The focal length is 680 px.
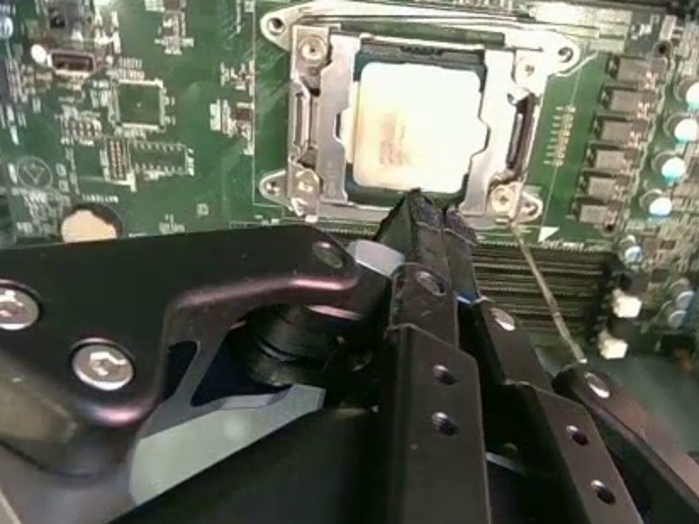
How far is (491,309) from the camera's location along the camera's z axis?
0.13 metres

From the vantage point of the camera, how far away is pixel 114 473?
71 millimetres

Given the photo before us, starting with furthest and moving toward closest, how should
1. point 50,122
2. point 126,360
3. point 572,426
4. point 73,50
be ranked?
point 50,122
point 73,50
point 572,426
point 126,360

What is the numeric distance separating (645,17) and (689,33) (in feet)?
0.05

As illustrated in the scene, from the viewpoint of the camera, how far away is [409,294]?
0.386 ft

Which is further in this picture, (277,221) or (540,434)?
(277,221)

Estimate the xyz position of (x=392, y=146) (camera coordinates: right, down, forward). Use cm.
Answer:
(1.5, -3.9, 22.6)

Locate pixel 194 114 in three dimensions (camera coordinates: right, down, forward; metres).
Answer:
(-0.052, -0.050, 0.231)

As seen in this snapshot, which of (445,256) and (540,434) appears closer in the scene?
(540,434)

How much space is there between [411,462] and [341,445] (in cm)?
1.1

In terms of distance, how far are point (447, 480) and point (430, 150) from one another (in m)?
0.17

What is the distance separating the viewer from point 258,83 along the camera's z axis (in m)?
0.23

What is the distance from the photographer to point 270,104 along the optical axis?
0.23m

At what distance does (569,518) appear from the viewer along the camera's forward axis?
0.249ft

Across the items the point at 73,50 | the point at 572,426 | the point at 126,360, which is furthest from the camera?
the point at 73,50

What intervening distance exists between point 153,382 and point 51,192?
199 millimetres

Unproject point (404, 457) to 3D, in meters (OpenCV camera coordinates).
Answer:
(0.006, 0.021, 0.072)

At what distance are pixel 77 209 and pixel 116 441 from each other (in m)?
0.20

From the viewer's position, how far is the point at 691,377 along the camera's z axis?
0.27 m

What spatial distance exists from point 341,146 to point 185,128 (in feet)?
0.18

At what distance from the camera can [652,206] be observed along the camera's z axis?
0.23 metres

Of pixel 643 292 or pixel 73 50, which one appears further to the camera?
pixel 643 292

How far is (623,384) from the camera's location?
26.2cm
